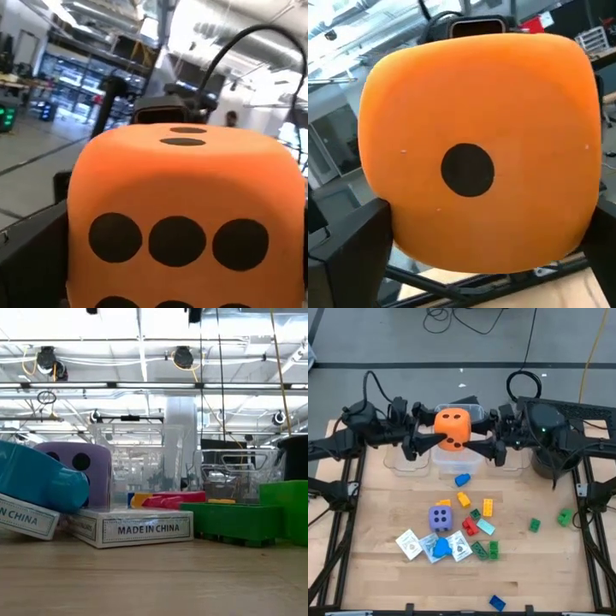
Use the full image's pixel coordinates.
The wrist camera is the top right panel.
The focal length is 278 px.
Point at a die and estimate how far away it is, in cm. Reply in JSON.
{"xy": [476, 128], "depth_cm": 8.2}
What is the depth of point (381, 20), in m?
4.234
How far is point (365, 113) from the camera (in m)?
0.088
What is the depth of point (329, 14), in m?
3.791
